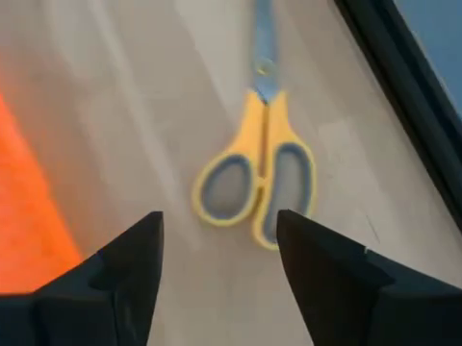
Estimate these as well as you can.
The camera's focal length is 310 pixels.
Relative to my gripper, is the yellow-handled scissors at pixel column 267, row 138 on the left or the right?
right

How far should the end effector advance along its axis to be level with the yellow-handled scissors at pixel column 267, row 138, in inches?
4

